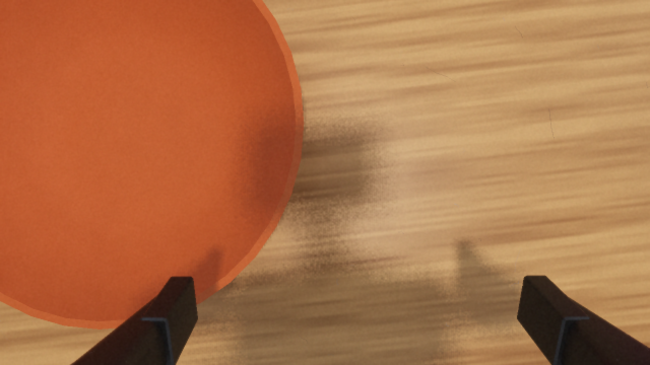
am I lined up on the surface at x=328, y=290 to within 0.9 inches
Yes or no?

No.

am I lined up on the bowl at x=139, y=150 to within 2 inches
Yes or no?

No.

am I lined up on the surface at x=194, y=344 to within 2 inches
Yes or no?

No.

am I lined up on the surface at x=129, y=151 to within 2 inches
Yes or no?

No.

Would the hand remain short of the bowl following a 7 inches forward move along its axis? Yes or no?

No.

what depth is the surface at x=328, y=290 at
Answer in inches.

7.1

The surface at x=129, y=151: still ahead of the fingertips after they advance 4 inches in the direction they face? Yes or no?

No.

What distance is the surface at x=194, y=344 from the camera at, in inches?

7.1

